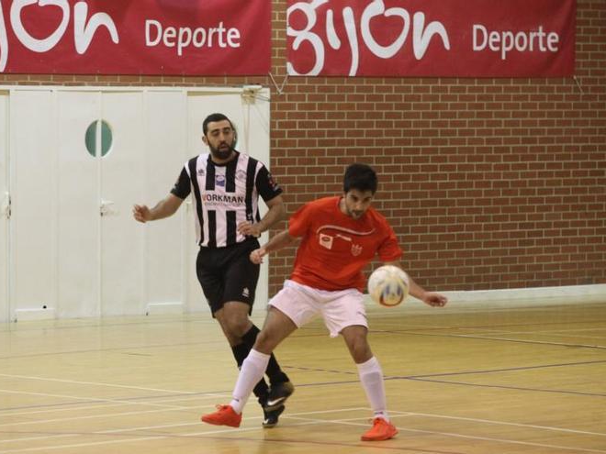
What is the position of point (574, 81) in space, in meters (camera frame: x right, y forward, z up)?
(4.09, 21.44, 2.20)

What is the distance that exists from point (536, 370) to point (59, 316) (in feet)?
24.2

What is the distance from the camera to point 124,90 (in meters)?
18.2

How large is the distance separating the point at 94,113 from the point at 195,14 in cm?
189

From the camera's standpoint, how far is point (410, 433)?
30.5 feet

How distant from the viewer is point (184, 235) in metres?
18.7

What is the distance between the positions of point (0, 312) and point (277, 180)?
13.5 feet

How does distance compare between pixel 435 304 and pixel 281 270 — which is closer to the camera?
pixel 435 304

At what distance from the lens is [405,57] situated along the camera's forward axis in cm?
2006

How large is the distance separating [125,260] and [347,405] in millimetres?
8249

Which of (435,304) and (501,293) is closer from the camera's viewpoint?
(435,304)

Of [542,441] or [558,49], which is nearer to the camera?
[542,441]

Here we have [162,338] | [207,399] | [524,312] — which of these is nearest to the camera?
[207,399]

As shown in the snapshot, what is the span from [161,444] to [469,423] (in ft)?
7.21

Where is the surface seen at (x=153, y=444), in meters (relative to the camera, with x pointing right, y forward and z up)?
(-0.93, 8.87, -1.36)

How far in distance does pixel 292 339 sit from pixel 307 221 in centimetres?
635

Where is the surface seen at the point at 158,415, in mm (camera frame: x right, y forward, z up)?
(-1037, 10163, -1349)

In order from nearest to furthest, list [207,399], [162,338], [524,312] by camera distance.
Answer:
[207,399]
[162,338]
[524,312]

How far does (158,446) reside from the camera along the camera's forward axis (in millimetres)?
8789

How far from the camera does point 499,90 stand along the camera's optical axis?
68.5 feet

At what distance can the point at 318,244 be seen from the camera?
9.35 meters

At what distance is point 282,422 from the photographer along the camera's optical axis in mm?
9827

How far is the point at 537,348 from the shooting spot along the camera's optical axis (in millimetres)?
14483
